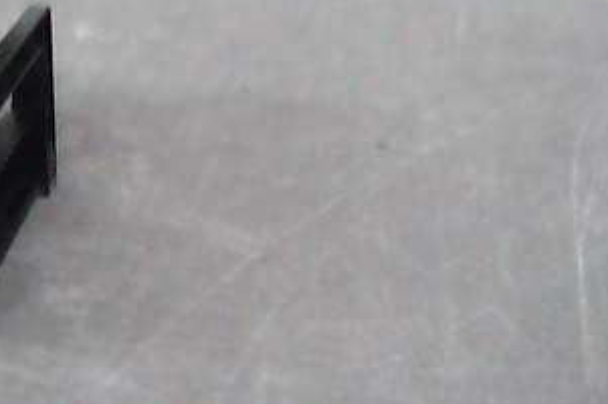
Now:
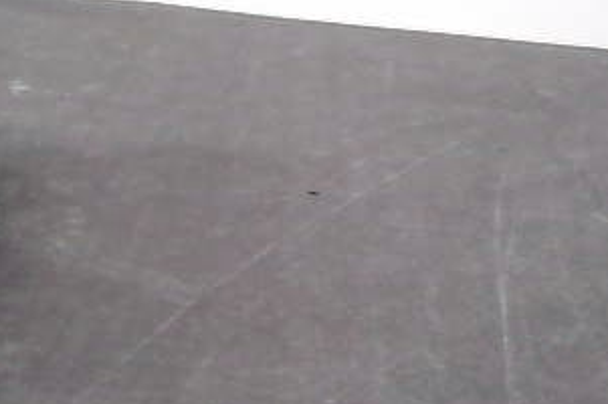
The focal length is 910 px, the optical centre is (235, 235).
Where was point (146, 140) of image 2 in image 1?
[211, 88]
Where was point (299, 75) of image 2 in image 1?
[369, 24]
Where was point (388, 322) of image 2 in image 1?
[459, 279]
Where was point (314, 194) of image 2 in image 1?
[382, 147]
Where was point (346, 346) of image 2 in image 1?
[414, 302]
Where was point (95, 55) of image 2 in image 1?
[160, 1]
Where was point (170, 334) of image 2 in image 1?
[235, 284]
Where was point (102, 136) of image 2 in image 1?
[166, 83]
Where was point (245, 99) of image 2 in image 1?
[312, 48]
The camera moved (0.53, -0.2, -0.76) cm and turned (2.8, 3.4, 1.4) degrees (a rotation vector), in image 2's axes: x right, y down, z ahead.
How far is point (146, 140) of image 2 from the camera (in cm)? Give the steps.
Match in image 1: (211, 88)
Lens distortion: small
Without the rotation = (211, 88) rotated by (-2.8, -3.4, -1.4) degrees = (154, 134)
Disparity in x = 154 − 146 = 8 px, too small to triangulate
Estimated depth ≈ 49.4 cm
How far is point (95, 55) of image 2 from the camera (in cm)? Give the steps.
Match in image 1: (160, 1)
Lens distortion: small
Without the rotation = (160, 1) rotated by (-2.8, -3.4, -1.4) degrees = (101, 49)
Disparity in x = 101 − 95 = 6 px, too small to triangulate
Estimated depth ≈ 59.4 cm
